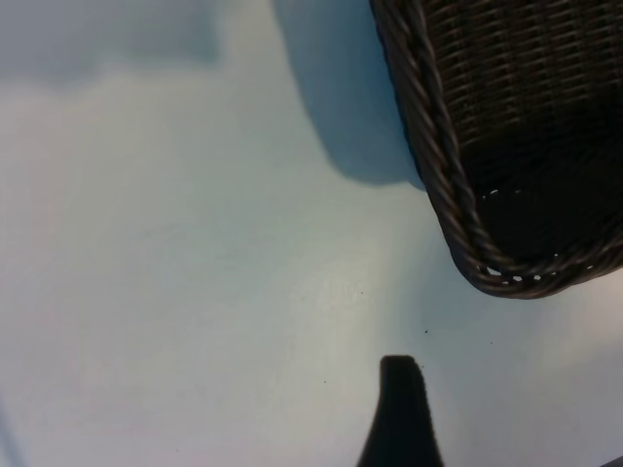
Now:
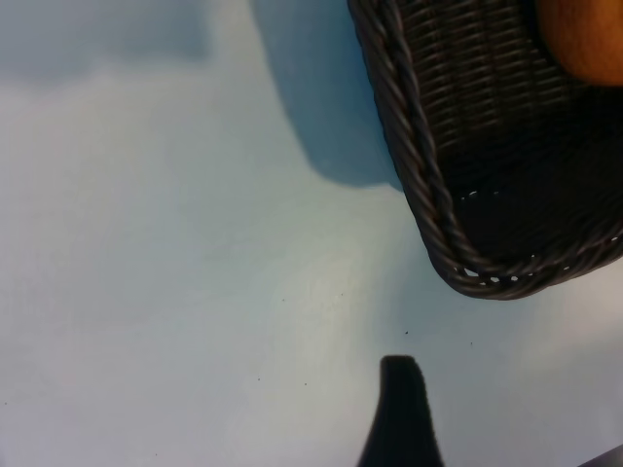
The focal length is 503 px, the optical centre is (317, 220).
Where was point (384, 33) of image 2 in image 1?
[407, 31]
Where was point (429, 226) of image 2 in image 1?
[452, 224]
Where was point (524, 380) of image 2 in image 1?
[544, 381]
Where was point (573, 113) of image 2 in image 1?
[597, 111]
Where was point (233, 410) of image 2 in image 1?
[252, 406]
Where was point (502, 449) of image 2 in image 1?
[521, 451]
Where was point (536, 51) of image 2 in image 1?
[560, 48]
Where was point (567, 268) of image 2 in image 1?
[590, 267]
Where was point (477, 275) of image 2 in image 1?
[500, 274]
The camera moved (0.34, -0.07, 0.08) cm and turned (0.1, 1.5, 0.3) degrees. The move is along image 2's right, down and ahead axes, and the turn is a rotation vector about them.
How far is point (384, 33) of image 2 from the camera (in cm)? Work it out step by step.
Same point in image 1: (407, 31)
Lens distortion: small
Without the rotation = (407, 31) rotated by (-0.1, -1.5, -0.3) degrees = (392, 32)
Shift in x = 392 - 384 = 8 px, too small to triangulate
Depth ≈ 18.4 cm
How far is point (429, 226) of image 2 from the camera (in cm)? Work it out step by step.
Same point in image 1: (452, 224)
Lens distortion: small
Without the rotation = (452, 224) rotated by (-0.1, -1.5, -0.3) degrees = (438, 224)
Shift in x = 438 - 429 = 9 px, too small to triangulate
Depth ≈ 19.7 cm
